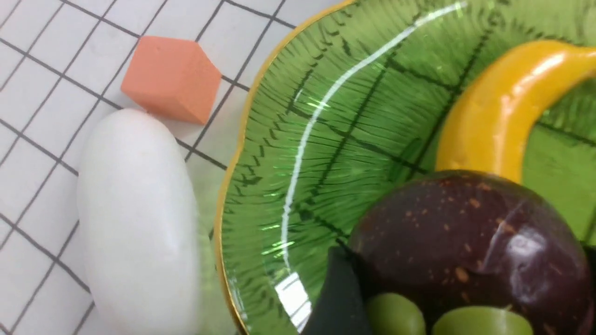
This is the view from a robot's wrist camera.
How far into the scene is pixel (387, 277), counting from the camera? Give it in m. It's about 0.097 m away.
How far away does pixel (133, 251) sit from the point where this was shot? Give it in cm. It's about 19.2 cm away.
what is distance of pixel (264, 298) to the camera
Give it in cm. I'd say 19.9 cm.
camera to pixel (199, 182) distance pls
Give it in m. I'd say 0.248 m.
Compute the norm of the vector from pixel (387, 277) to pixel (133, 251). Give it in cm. Just about 13.5 cm.
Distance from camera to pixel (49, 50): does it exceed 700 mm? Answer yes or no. no
